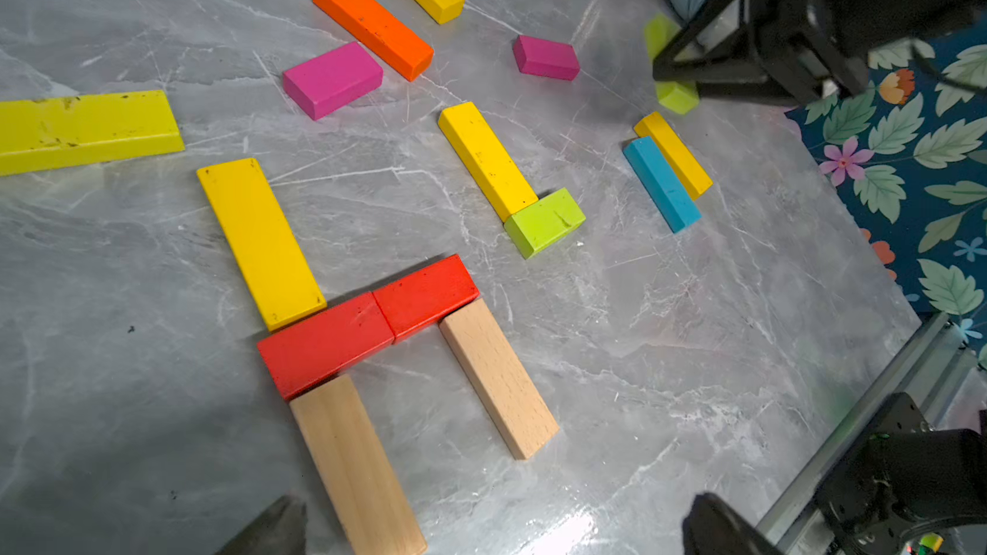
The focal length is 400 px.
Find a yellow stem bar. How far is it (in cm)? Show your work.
Pixel: (260, 240)
Edge pixels: (225, 162), (298, 319)
Size in the image = sqrt((298 - 225)**2 + (319 - 162)**2) = 173 px
Physical size ~ 9.1 cm
Depth = focal length * physical size / size in the image = 400 * 9.1 / 173 = 21.0 cm
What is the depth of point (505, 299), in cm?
27.2
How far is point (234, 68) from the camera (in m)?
0.25
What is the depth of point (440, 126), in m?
0.30
